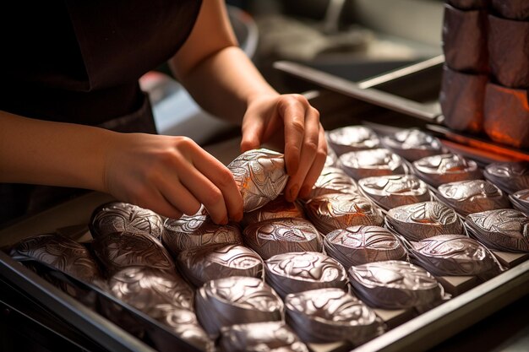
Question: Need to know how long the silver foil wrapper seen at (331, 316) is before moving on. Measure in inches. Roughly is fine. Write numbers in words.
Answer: three inches

